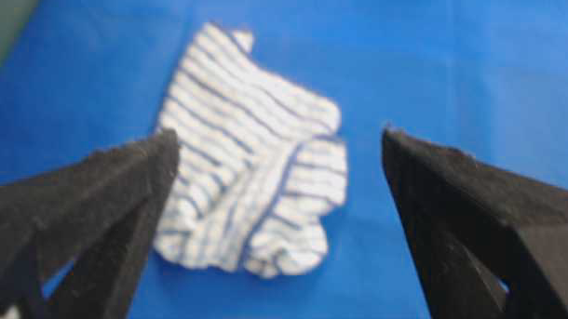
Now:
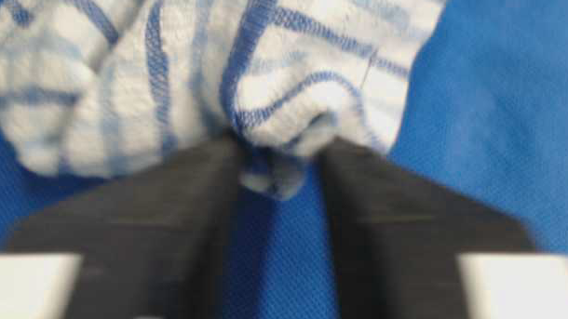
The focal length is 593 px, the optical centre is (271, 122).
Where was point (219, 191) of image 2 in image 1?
on the gripper
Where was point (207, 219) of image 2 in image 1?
on the gripper
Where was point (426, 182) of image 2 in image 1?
on the gripper
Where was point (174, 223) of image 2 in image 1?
on the gripper
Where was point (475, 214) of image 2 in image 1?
on the gripper
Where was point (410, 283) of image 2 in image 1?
on the gripper
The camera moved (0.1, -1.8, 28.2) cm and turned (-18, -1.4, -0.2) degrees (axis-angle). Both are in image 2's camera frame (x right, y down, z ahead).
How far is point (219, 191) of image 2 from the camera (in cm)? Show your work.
Same point in image 1: it moves with the camera, so can't triangulate
Estimated depth ≈ 12.3 cm
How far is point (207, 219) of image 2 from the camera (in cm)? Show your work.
Same point in image 1: it moves with the camera, so can't triangulate
Estimated depth ≈ 11.0 cm
